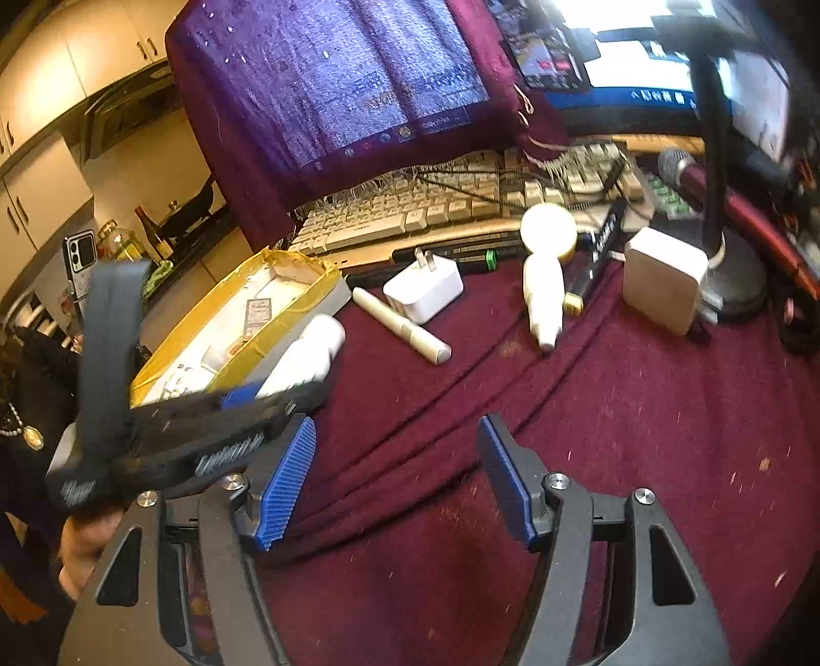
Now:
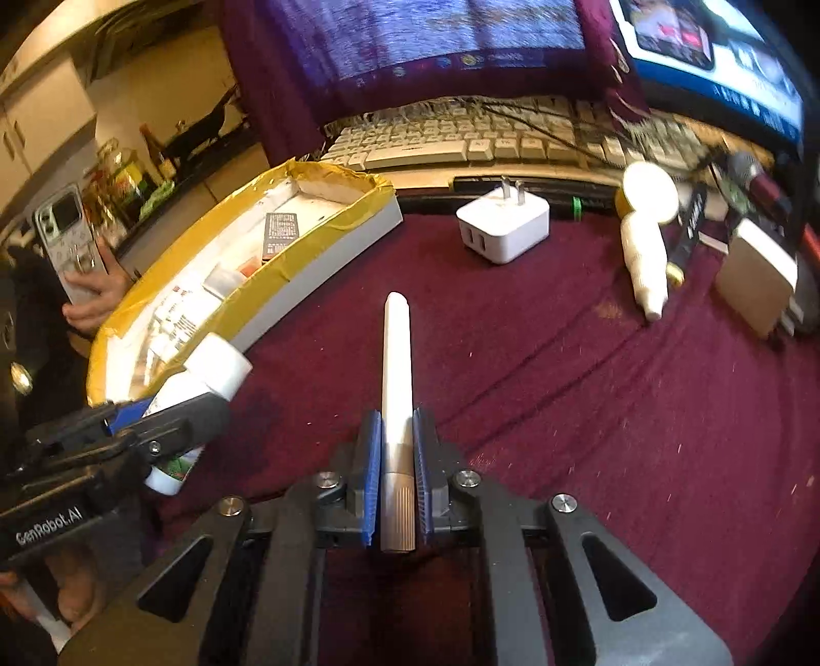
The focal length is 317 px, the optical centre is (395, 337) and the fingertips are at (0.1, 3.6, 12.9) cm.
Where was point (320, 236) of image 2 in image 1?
[284, 319]
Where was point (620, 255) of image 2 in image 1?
[523, 296]
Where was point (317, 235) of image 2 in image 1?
[282, 319]
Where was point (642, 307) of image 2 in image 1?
[537, 340]
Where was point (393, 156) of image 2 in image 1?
[347, 237]
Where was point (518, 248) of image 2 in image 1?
[435, 308]
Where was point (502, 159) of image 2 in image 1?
[435, 225]
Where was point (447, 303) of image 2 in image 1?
[379, 363]
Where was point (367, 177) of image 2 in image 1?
[320, 263]
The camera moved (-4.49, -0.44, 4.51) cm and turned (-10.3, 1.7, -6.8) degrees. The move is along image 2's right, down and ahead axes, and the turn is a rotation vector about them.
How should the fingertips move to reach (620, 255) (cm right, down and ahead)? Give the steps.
Same point in image 1: (523, 296)
Lens distortion: too large to triangulate
Estimated depth ≈ 14.8 cm
Right of the camera ≈ 13.3 cm
Down from the camera ≈ -4.8 cm
From the fingertips = (right, down, depth) − fingertips = (13.3, -4.8, 14.8) − (0.1, 3.6, 12.9) = (13.2, -8.4, 1.9) cm
Between the fingers? no
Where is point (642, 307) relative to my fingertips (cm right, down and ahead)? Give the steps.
Same point in image 1: (537, 340)
Lens distortion: too large to triangulate
Estimated depth ≈ 12.4 cm
Right of the camera ≈ 12.5 cm
Down from the camera ≈ -1.5 cm
From the fingertips = (right, down, depth) − fingertips = (12.5, -1.5, 12.4) − (0.1, 3.6, 12.9) = (12.4, -5.1, -0.5) cm
Between the fingers? no
